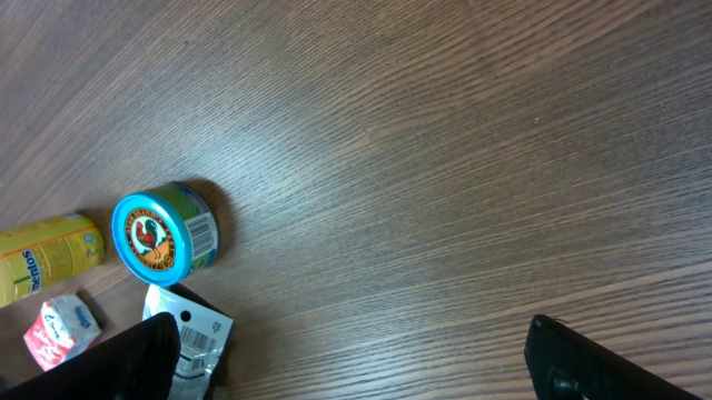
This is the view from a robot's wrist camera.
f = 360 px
1. If a cover slid in from the right edge of the image, would the teal-lidded can at (164, 227) be hidden before or after the yellow bottle at (52, 248)?
a. after
b. before
b
2. To place a cup beside the teal-lidded can at (164, 227) on the side away from the yellow bottle at (52, 248), should it go left or right of the teal-lidded can at (164, 227) in the image?
a. right
b. left
a
3. Viewing the camera frame correctly, on which side of the gripper is the small printed barcode at (201, 228), right or left?
a. left
b. right
a
4. Swiping the packet at (62, 332) away from the gripper: left or right, from the camera's view?
a. left
b. right
a
